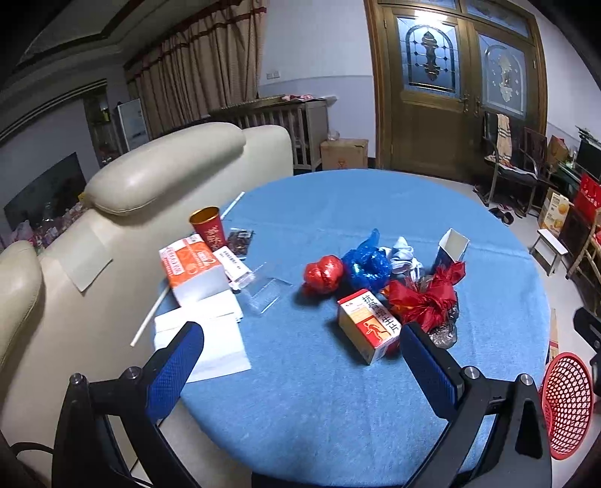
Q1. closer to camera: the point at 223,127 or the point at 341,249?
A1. The point at 341,249

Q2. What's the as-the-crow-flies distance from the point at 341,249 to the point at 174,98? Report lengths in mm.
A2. Approx. 3765 millimeters

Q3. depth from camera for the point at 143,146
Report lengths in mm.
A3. Approx. 433 millimeters

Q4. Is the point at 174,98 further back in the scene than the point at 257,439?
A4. Yes

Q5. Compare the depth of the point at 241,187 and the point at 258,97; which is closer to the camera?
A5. The point at 241,187

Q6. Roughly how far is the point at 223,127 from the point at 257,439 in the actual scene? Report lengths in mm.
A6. Approx. 744 millimeters

